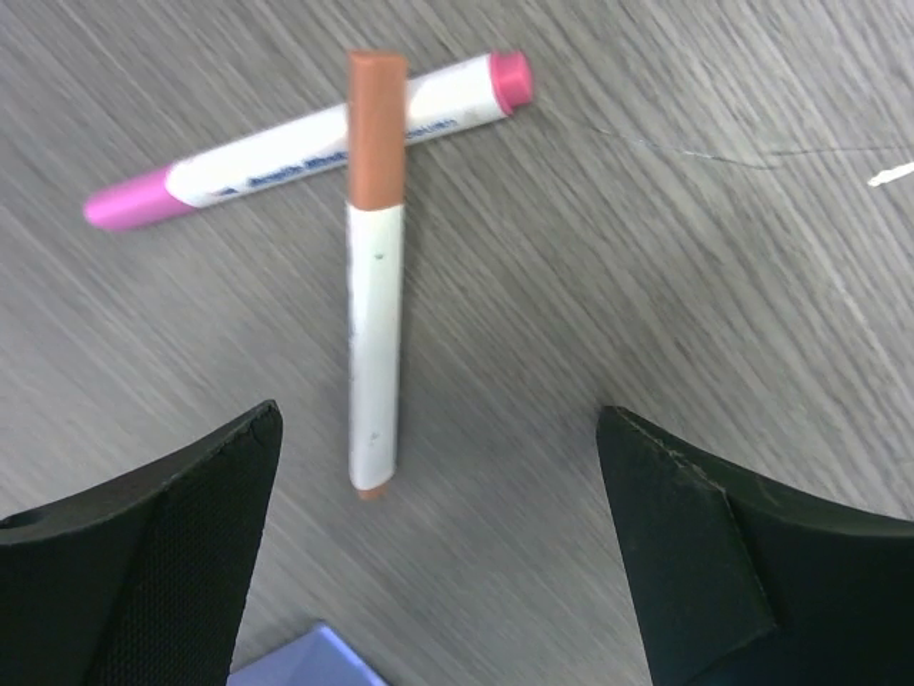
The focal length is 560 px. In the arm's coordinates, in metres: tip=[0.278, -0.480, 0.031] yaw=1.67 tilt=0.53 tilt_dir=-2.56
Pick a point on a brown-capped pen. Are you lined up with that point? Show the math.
Brown-capped pen: pixel (373, 329)
Going straight down, the gripper lands at: (456, 394)
Error right in the picture ≈ -0.017 m
Error up in the picture ≈ 0.025 m
Picture right, in the arm's axes = (cos(yaw), sin(yaw)) = (cos(1.67), sin(1.67)) = (-0.099, 0.995)
Picture up, in the arm's axes = (-sin(yaw), cos(yaw)) = (-0.995, -0.099)
Move = error right × picture right + error up × picture up = -0.017 × (-0.099, 0.995) + 0.025 × (-0.995, -0.099) = (-0.023, -0.019) m
New position = tip + move = (0.278, -0.480) + (-0.023, -0.019) = (0.255, -0.499) m
Distance to move = √((-0.023)² + (-0.019)²) = 0.030 m
Lined up (within 0.02 m)? 0.030 ≥ 0.02, so no
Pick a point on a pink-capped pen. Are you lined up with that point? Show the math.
Pink-capped pen: pixel (286, 143)
Going straight down, the gripper lands at: (456, 394)
Error right in the picture ≈ -0.037 m
Error up in the picture ≈ 0.068 m
Picture right, in the arm's axes = (cos(yaw), sin(yaw)) = (cos(1.67), sin(1.67)) = (-0.099, 0.995)
Picture up, in the arm's axes = (-sin(yaw), cos(yaw)) = (-0.995, -0.099)
Move = error right × picture right + error up × picture up = -0.037 × (-0.099, 0.995) + 0.068 × (-0.995, -0.099) = (-0.064, -0.044) m
New position = tip + move = (0.278, -0.480) + (-0.064, -0.044) = (0.214, -0.524) m
Distance to move = √((-0.064)² + (-0.044)²) = 0.078 m
Lined up (within 0.02 m)? 0.078 ≥ 0.02, so no
